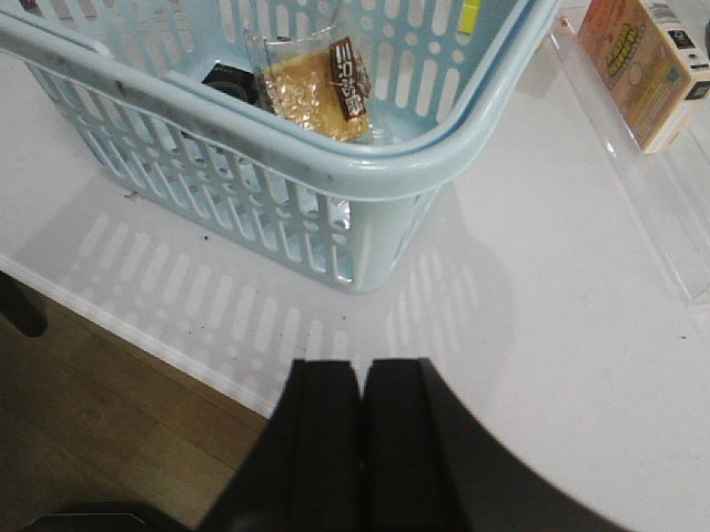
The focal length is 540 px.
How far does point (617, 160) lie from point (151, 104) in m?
0.391

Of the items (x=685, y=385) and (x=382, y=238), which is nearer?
(x=382, y=238)

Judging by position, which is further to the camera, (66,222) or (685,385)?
(66,222)

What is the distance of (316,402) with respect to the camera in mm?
97

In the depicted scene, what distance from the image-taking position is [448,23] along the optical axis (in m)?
0.386

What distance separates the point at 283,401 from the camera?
98 millimetres

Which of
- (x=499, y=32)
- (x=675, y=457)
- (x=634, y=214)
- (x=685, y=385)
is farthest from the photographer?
(x=634, y=214)

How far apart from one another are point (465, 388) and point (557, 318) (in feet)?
0.290

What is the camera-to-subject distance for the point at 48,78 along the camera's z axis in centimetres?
33.0

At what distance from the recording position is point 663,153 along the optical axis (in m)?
0.479

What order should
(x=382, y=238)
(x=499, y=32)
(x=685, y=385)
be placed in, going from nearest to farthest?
(x=499, y=32), (x=382, y=238), (x=685, y=385)

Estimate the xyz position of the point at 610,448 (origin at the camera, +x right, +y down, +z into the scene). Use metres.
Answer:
(0.164, 0.124, 0.350)

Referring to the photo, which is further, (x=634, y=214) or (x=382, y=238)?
(x=634, y=214)

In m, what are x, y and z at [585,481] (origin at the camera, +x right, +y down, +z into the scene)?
(0.144, 0.141, 0.339)

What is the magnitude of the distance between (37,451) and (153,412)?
231 millimetres

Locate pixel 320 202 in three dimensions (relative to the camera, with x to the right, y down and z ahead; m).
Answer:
(-0.017, -0.027, 0.289)

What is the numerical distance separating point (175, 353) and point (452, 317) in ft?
0.641

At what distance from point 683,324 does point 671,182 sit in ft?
0.439

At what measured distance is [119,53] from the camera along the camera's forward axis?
425mm

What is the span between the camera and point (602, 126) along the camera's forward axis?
1.620 ft

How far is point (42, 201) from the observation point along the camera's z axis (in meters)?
0.439

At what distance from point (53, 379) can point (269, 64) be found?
1.043 meters

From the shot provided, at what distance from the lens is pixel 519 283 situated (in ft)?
1.345
